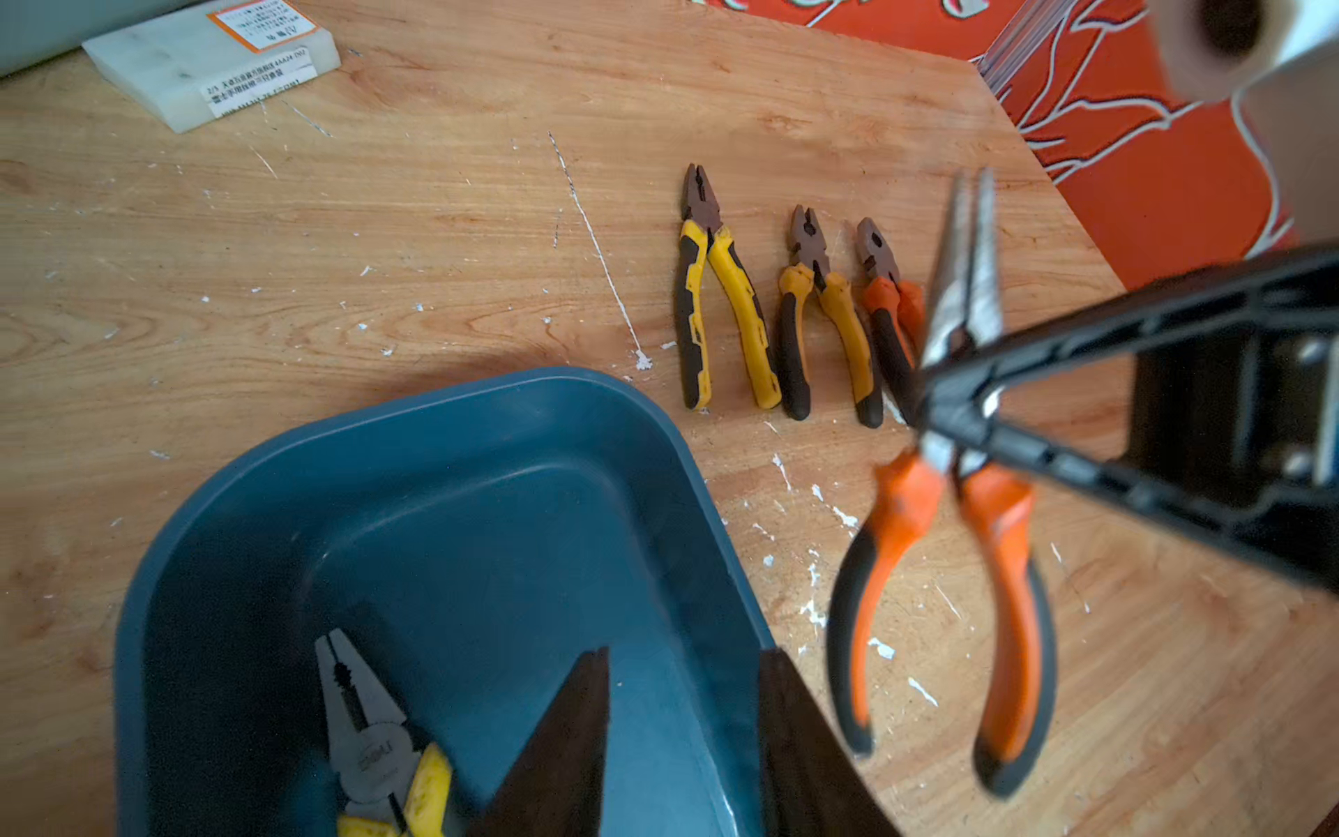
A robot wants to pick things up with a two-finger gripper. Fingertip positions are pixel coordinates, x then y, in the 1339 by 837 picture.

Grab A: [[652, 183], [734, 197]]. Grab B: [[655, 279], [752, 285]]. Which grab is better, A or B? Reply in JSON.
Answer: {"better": "B", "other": "off_balance"}

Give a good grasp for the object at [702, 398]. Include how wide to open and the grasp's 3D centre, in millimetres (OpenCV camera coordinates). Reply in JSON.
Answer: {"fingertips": [[651, 285], [759, 289]], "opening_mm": 77, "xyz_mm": [21, -72, 305]}

